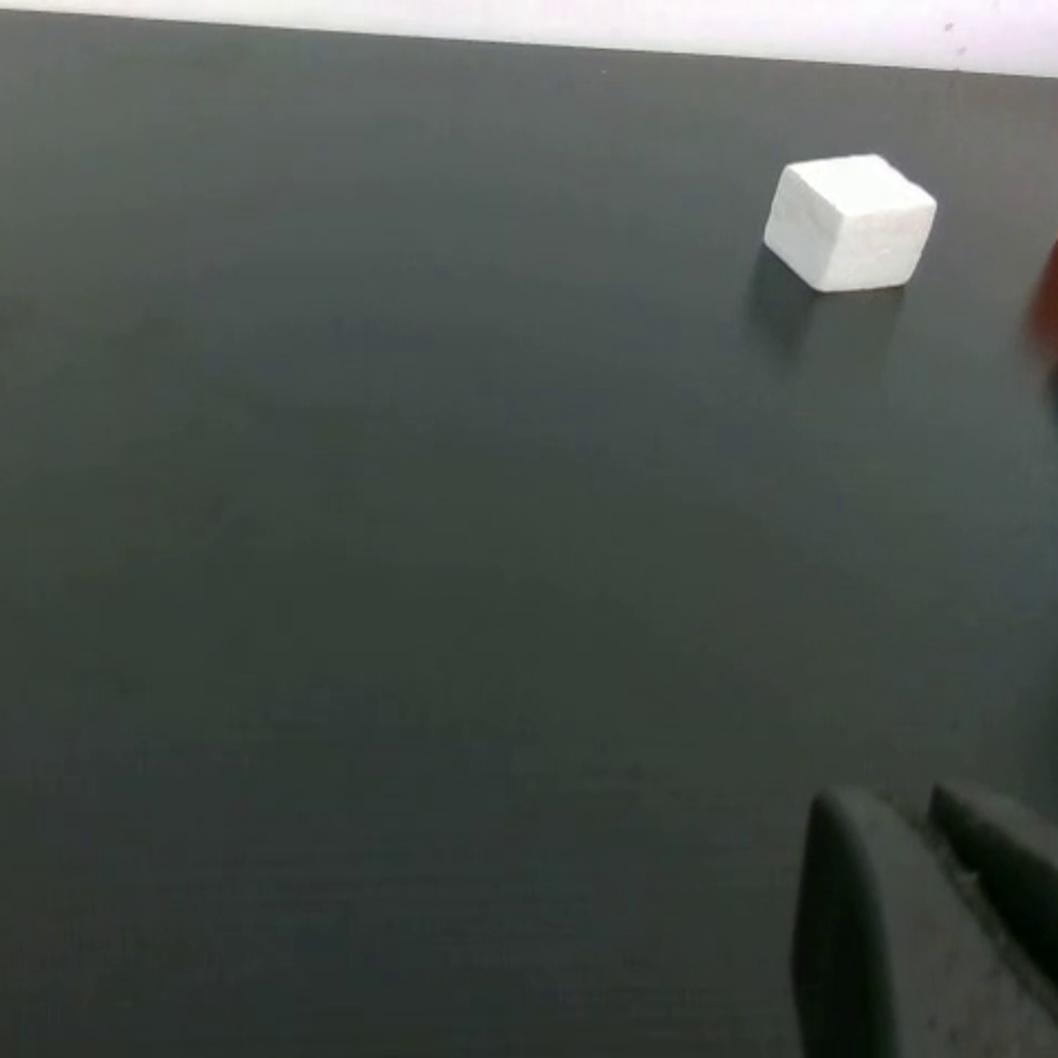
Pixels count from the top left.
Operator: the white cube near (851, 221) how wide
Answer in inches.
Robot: about 1.9 inches
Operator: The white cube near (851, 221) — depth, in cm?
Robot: about 39.8 centimetres
